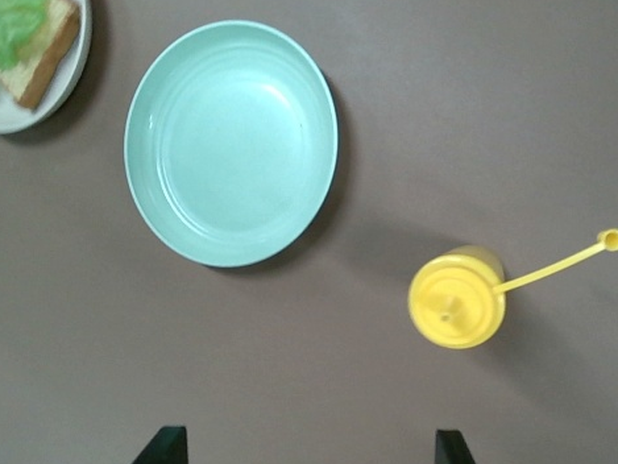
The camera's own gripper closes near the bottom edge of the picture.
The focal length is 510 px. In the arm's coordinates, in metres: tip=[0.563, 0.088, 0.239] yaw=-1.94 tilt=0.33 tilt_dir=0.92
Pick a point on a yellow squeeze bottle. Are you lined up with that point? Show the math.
Yellow squeeze bottle: at (457, 291)
Going straight down, the gripper lands at: (429, 329)
Error right in the image ≈ 0.035 m
Error up in the image ≈ 0.043 m
Image right, in the arm's axes = (cos(yaw), sin(yaw)) = (cos(-1.94), sin(-1.94)) = (-0.361, -0.933)
Image up, in the arm's axes = (-sin(yaw), cos(yaw)) = (0.933, -0.361)
Move = error right × image right + error up × image up = 0.035 × (-0.361, -0.933) + 0.043 × (0.933, -0.361) = (0.027, -0.048) m
Goal = tip + move = (0.563, 0.088) + (0.027, -0.048) = (0.590, 0.040) m
Length of the move = √(0.027² + (-0.048)²) = 0.055 m
Lined up (within 0.02 m)? 0.055 ≥ 0.02, so no
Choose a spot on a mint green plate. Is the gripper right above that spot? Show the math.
Mint green plate: at (232, 121)
Going straight down, the gripper lands at: (429, 329)
Error right in the image ≈ -0.167 m
Error up in the image ≈ 0.173 m
Image right, in the arm's axes = (cos(yaw), sin(yaw)) = (cos(-1.94), sin(-1.94)) = (-0.361, -0.933)
Image up, in the arm's axes = (-sin(yaw), cos(yaw)) = (0.933, -0.361)
Move = error right × image right + error up × image up = -0.167 × (-0.361, -0.933) + 0.173 × (0.933, -0.361) = (0.222, 0.093) m
Goal = tip + move = (0.563, 0.088) + (0.222, 0.093) = (0.785, 0.181) m
Length of the move = √(0.222² + 0.093²) = 0.241 m
Lined up (within 0.02 m)? 0.241 ≥ 0.02, so no
